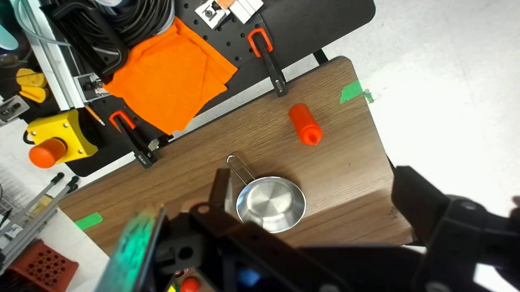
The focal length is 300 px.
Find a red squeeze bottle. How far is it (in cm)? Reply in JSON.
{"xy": [309, 132], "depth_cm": 44.0}
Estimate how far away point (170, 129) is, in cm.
51.1
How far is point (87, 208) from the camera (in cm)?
60.6
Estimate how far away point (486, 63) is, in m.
1.206
